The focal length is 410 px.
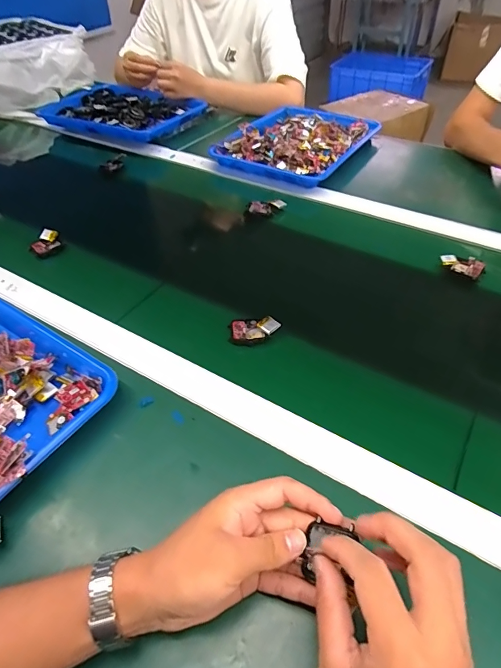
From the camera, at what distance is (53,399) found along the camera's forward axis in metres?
0.424

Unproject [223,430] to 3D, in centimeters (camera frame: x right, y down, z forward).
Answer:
(-2.6, 9.4, 39.8)

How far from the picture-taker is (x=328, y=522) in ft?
0.906

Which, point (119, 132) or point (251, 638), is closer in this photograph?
point (251, 638)

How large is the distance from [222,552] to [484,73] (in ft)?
3.059

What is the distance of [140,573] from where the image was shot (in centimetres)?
26.5

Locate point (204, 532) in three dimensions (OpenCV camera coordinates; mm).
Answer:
(-30, 131, 269)

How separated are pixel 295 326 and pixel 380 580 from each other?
3.664ft

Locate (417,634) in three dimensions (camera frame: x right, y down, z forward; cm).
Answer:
(8.2, 14.8, 20.0)

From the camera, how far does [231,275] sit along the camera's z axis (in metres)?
1.367

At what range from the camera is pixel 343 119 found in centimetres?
85.3

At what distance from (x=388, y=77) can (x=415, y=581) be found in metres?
2.624

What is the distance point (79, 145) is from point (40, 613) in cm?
91.1

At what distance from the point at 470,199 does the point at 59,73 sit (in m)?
1.017

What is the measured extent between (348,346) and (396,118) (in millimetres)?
1328

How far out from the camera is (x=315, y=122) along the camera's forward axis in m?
0.853

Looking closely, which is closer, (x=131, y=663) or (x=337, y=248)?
(x=131, y=663)

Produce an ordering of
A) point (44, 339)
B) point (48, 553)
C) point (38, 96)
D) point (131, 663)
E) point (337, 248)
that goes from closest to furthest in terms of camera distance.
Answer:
point (131, 663) < point (48, 553) < point (44, 339) < point (38, 96) < point (337, 248)

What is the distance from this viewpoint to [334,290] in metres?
1.260

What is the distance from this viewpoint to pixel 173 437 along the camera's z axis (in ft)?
1.314

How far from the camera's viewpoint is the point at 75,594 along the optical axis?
0.857 feet

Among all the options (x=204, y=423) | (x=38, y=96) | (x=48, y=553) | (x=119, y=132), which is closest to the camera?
(x=48, y=553)

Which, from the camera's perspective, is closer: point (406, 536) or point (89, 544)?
point (406, 536)
